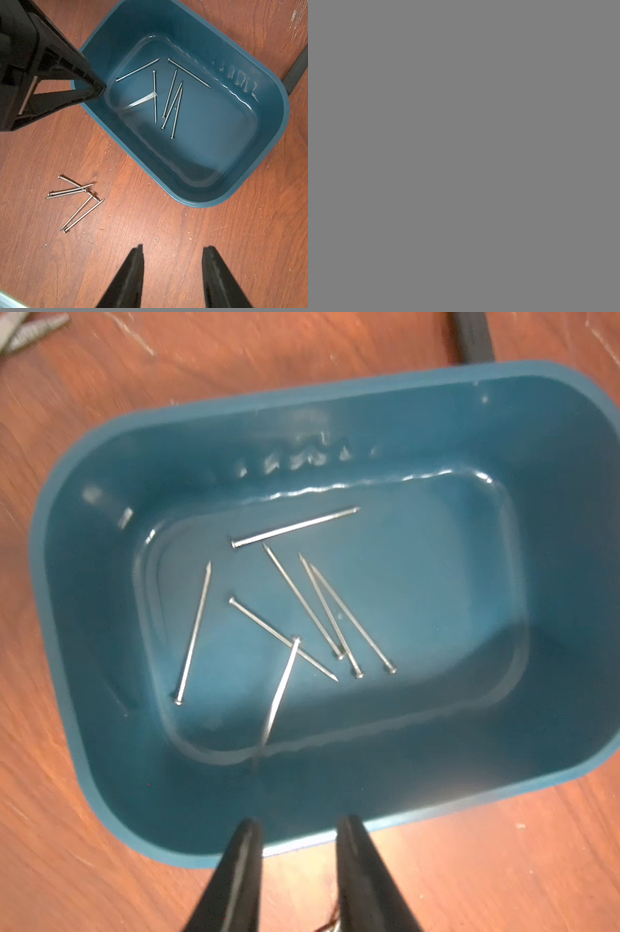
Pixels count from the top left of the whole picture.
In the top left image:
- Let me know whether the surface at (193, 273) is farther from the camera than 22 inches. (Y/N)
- N
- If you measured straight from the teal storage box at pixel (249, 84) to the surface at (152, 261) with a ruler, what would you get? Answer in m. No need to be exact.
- About 0.25 metres, straight-line.
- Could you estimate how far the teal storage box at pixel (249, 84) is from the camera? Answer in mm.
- About 211 millimetres.
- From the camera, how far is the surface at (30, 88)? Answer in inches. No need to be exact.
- Looks like 5 inches.
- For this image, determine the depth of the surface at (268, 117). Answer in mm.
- 208 millimetres.
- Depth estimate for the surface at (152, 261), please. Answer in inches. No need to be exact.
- Approximately 10 inches.
